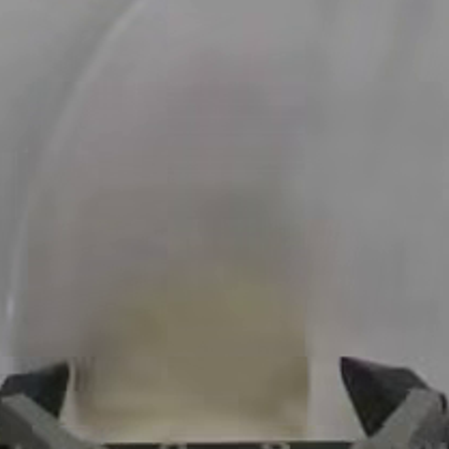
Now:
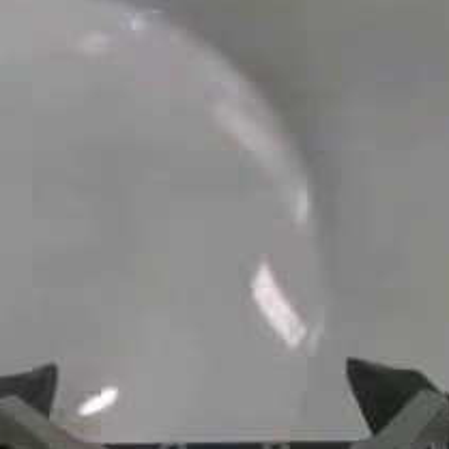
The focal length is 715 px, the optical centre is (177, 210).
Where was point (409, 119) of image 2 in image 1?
out of view
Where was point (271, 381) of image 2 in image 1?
out of view
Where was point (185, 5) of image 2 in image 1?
out of view
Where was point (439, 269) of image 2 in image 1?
out of view
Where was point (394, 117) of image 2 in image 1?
out of view
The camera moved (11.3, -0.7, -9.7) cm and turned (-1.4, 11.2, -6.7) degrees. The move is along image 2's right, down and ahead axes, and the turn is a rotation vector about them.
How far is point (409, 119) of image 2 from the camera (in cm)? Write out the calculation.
In image 1: out of view, so can't triangulate
Depth ≈ 42.7 cm
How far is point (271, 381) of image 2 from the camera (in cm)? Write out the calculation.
In image 1: out of view, so can't triangulate
Depth ≈ 40.5 cm
